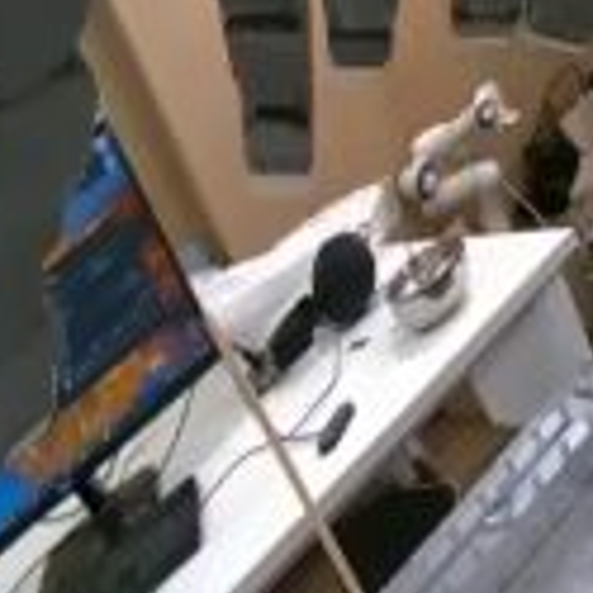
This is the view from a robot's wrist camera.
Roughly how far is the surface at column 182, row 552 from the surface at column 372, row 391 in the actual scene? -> 27.1 centimetres
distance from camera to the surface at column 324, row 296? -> 102.7 centimetres
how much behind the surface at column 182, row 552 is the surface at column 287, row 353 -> 25.8 centimetres
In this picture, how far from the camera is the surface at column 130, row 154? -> 268.5 centimetres
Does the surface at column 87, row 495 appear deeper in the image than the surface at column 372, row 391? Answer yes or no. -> yes
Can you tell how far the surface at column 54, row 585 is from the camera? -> 94.8 centimetres
